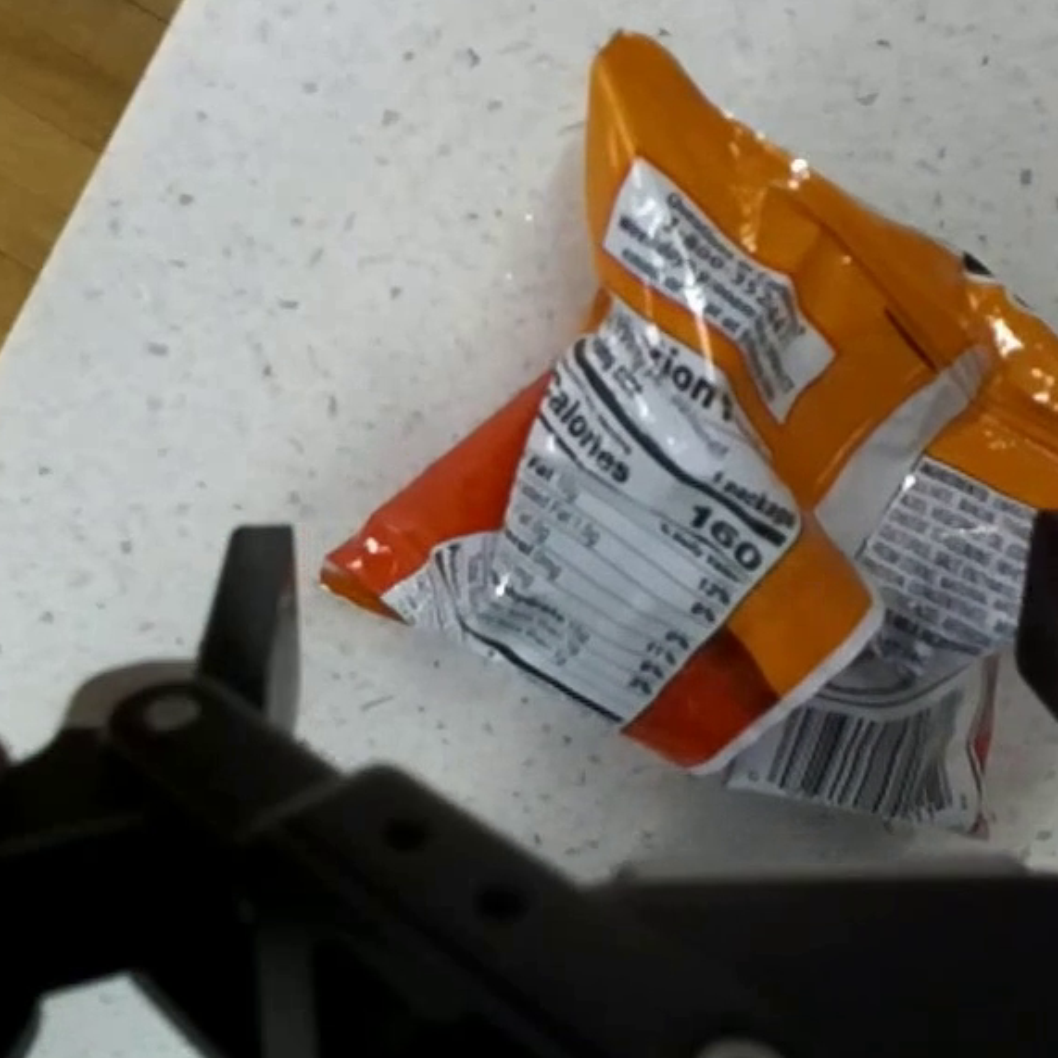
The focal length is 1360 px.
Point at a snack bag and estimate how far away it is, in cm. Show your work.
Pixel: (719, 529)
Edge pixels: (702, 772), (977, 263)
Apparent span = √((977 − 702)² + (772 − 263)²) = 579 px
Actual span ≈ 8.4 cm
Depth = focal length × actual span ÷ apparent span = 1360 × 8.4 ÷ 579 = 19.7 cm
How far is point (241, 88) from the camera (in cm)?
21.3
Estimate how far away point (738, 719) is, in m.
0.198
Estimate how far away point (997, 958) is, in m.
0.089
